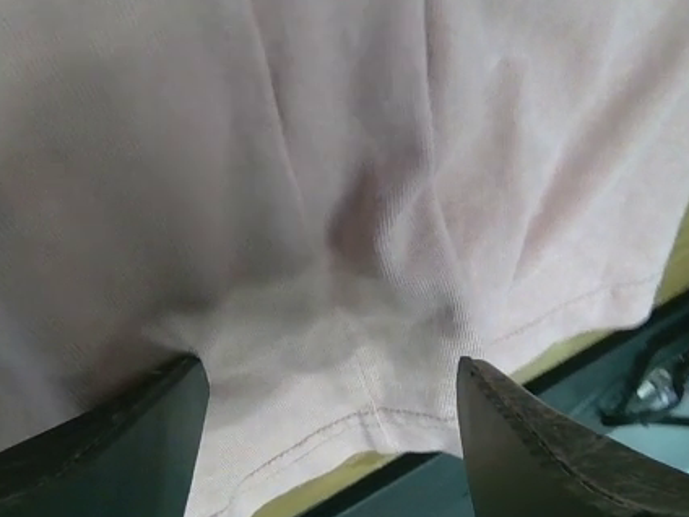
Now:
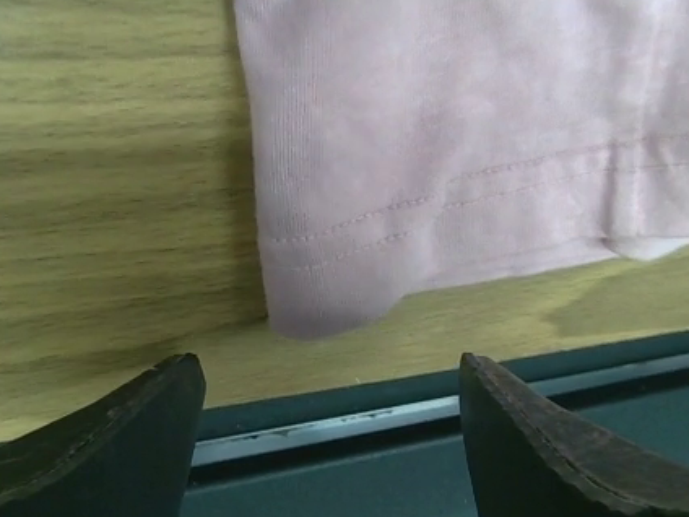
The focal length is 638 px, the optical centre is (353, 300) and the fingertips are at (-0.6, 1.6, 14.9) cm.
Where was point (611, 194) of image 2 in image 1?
[368, 435]
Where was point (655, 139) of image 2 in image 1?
[387, 410]
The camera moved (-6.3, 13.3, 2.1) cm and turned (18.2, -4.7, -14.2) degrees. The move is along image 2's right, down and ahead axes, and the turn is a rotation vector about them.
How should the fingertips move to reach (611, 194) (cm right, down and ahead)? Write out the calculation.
Same point in image 1: (368, 435)
Lens distortion: small
Without the rotation = (368, 435) rotated by (-18.2, 4.7, 14.2) degrees = (360, 676)
Disparity in y = 676 - 194 = 482 px
Pixels from centre = 676 - 300 = 376 px
Depth = (focal length · move down - pixels from centre · move ahead) / disparity = (638 · 13.3 - 376 · 2.1) / 482 = (8485.4 - 789.6) / 482 = 7695.8 / 482 = 16.0 cm
Right of the camera = (x - centre x) · depth / focal length = (611 - 353) · 16.0 / 638 = 6.5 cm
Down from the camera = (y - centre y) · depth / focal length = (194 - 300) · 16.0 / 638 = -2.7 cm
Offset = (right, down, depth) - fingertips = (6.5, -2.7, 16.0) - (-0.6, 1.6, 14.9) = (7.1, -4.3, 1.1) cm
Between the fingers? no
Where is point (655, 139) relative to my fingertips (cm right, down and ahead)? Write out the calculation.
Same point in image 1: (387, 410)
Lens distortion: small
Without the rotation = (387, 410) rotated by (-18.2, 4.7, 14.2) degrees = (388, 651)
Disparity in y = 651 - 139 = 512 px
Pixels from centre = 651 - 300 = 351 px
Depth = (focal length · move down - pixels from centre · move ahead) / disparity = (638 · 13.3 - 351 · 2.1) / 512 = (8485.4 - 737.1) / 512 = 7748.3 / 512 = 15.1 cm
Right of the camera = (x - centre x) · depth / focal length = (655 - 353) · 15.1 / 638 = 7.1 cm
Down from the camera = (y - centre y) · depth / focal length = (139 - 300) · 15.1 / 638 = -3.8 cm
Offset = (right, down, depth) - fingertips = (7.1, -3.8, 15.1) - (-0.6, 1.6, 14.9) = (7.7, -5.4, 0.2) cm
Between the fingers? no
